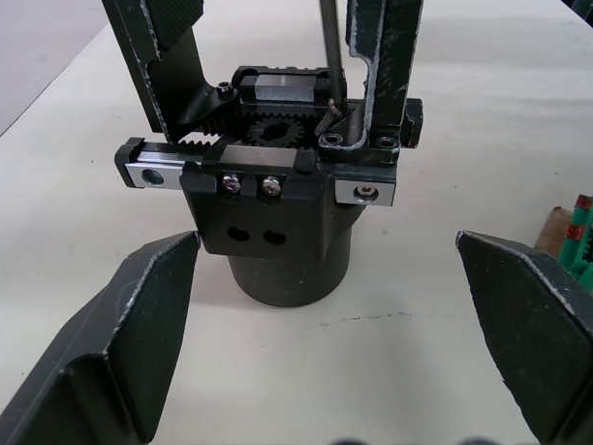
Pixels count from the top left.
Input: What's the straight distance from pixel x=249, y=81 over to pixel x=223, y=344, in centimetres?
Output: 8.4 cm.
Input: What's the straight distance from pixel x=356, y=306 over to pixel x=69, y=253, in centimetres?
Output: 11.5 cm.
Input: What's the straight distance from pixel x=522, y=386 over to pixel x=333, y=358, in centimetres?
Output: 5.9 cm.
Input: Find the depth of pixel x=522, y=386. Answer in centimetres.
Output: 7.4 cm.
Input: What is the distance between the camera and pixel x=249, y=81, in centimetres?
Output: 11.4 cm.
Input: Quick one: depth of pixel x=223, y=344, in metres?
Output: 0.128 m.
